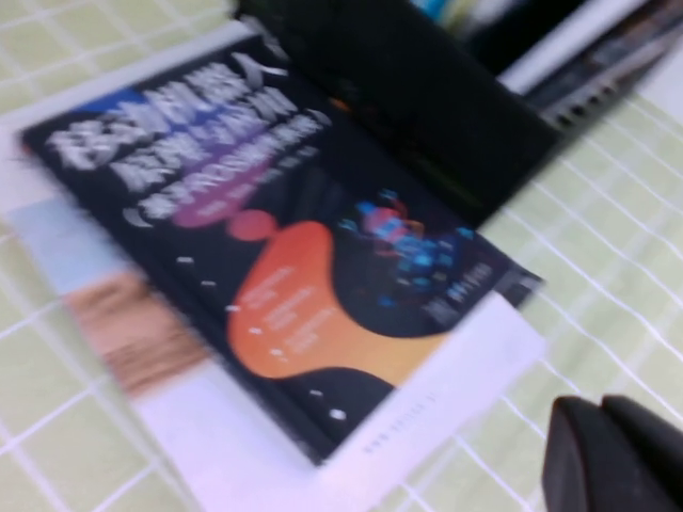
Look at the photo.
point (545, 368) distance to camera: 37.6 centimetres
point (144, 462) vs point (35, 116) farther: point (35, 116)
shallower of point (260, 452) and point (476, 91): point (260, 452)
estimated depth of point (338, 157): 39.6 centimetres
